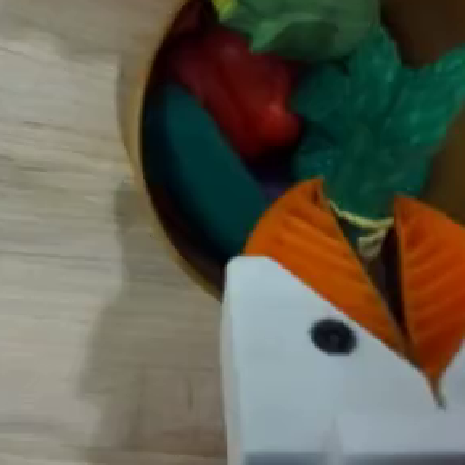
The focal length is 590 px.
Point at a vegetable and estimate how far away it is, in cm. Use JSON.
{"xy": [240, 81], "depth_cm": 20.0}
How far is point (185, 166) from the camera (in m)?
0.197
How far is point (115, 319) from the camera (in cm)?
28.6
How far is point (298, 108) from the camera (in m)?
0.200
